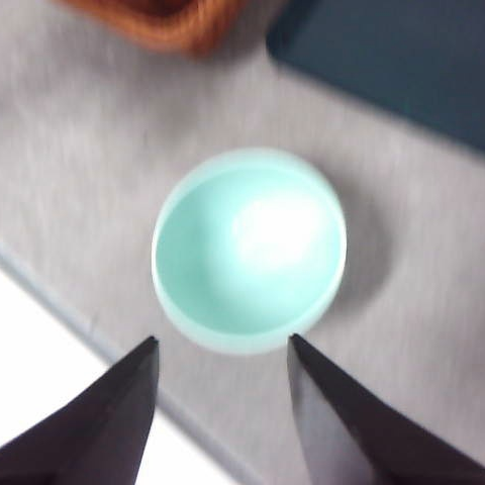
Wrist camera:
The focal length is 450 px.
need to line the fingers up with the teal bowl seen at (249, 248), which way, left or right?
right
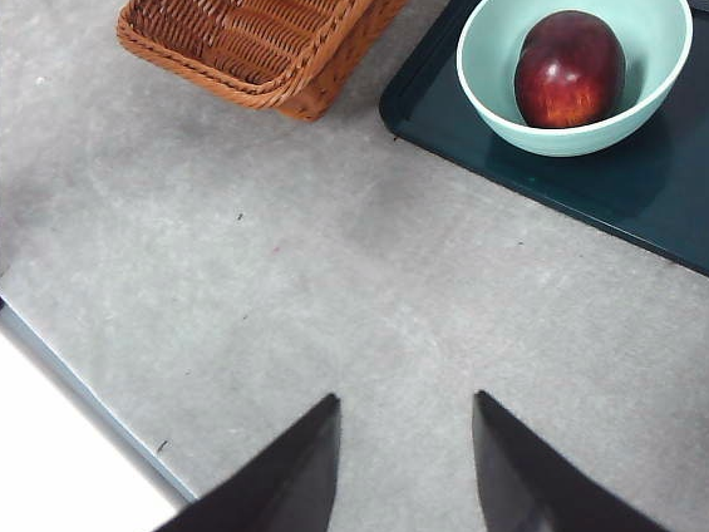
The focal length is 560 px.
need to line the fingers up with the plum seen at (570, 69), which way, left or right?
right
